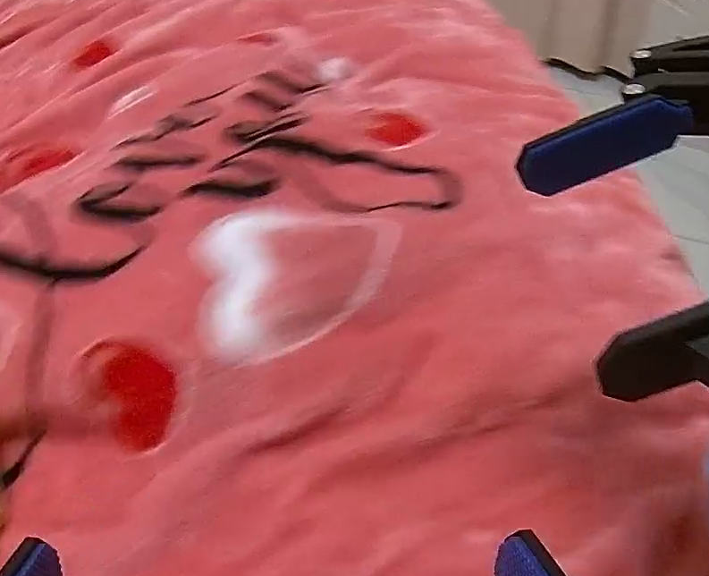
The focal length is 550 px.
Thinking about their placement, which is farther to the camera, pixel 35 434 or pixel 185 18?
pixel 185 18

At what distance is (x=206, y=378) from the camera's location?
0.23 meters

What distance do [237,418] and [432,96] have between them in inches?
11.92

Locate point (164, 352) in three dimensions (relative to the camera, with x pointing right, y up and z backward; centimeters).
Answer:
(-8.3, -2.7, -23.2)

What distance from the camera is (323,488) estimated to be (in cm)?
21.5

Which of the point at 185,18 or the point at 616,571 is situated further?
the point at 185,18

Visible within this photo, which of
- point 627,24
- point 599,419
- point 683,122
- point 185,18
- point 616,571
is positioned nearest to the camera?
point 683,122

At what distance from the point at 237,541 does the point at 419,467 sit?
83 millimetres

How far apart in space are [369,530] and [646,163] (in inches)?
64.49

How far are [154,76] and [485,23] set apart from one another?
350 millimetres

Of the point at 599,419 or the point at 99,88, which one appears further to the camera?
the point at 99,88

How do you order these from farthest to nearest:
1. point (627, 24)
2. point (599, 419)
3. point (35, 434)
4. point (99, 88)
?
1. point (627, 24)
2. point (99, 88)
3. point (599, 419)
4. point (35, 434)

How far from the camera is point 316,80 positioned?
41.7 centimetres

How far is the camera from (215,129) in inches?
14.04

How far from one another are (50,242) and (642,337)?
0.28 meters

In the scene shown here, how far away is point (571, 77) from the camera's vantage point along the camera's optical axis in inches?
73.26

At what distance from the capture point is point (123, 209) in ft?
0.93

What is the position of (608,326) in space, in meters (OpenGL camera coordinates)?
(0.134, -0.015, -0.268)

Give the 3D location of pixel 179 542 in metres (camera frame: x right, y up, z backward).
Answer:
(-0.070, -0.102, -0.196)

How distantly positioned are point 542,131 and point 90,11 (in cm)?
55.9

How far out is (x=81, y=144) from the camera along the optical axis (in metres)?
0.36

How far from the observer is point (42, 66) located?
48.6 centimetres

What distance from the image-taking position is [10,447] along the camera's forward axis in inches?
8.73
